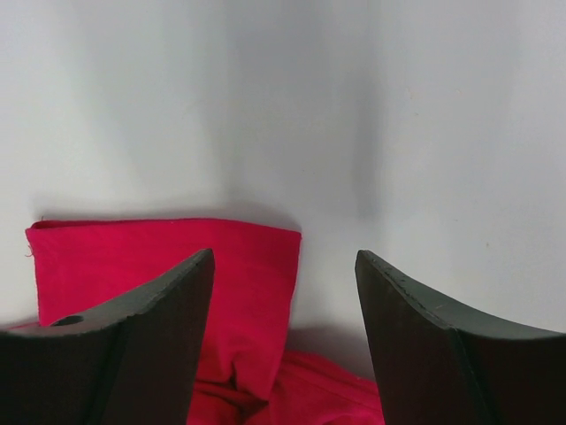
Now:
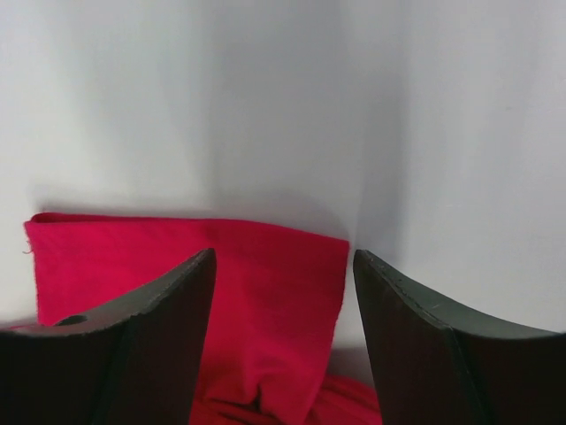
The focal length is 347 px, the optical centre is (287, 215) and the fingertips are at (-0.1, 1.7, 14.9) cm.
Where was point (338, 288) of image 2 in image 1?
[292, 273]
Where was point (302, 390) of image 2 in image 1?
[266, 363]
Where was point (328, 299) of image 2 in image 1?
[285, 283]
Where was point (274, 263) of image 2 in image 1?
[238, 253]
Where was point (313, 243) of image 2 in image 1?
[269, 235]
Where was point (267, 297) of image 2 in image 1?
[232, 282]
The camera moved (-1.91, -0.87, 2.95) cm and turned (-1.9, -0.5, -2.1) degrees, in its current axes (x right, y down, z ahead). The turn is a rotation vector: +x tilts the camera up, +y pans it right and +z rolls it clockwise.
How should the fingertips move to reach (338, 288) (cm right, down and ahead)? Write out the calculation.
Match in image 1: (292, 273)
Lens distortion: small
With the camera's turn undone = (292, 273) rotated by (1.9, 0.5, 2.1) degrees = (293, 261)
Disparity in x = 293 - 338 = -45 px
Pixels from centre = 293 - 287 = 6 px
Depth = (focal length · move right - pixels from centre · move ahead) / disparity = (347 · (-1.91) - 6 · 2.95) / (-45) = (-662.77 - 17.7) / (-45) = -680.47 / (-45) = 15.1 cm
Right of the camera = (x - centre x) · depth / focal length = (338 - 287) · 15.1 / 347 = 2.2 cm
Down from the camera = (y - centre y) · depth / focal length = (288 - 215) · 15.1 / 347 = 3.2 cm
Offset = (right, down, depth) - fingertips = (2.2, 3.2, 15.1) - (-0.1, 1.7, 14.9) = (2.3, 1.5, 0.2) cm
Would closing now pinch that exact spot? maybe
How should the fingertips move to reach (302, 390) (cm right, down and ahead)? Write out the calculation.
Match in image 1: (266, 363)
Lens distortion: small
With the camera's turn undone = (266, 363) rotated by (1.9, 0.5, 2.1) degrees = (264, 349)
Disparity in y = 349 - 390 = -41 px
Pixels from centre = 349 - 215 = 134 px
Depth = (focal length · move down - pixels from centre · move ahead) / disparity = (347 · (-0.87) - 134 · 2.95) / (-41) = (-301.89 - 395.3) / (-41) = -697.19 / (-41) = 17.0 cm
Right of the camera = (x - centre x) · depth / focal length = (302 - 287) · 17.0 / 347 = 0.7 cm
Down from the camera = (y - centre y) · depth / focal length = (390 - 215) · 17.0 / 347 = 8.6 cm
Offset = (right, down, depth) - fingertips = (0.7, 8.6, 17.0) - (-0.1, 1.7, 14.9) = (0.8, 6.9, 2.1) cm
Would closing now pinch that exact spot? no
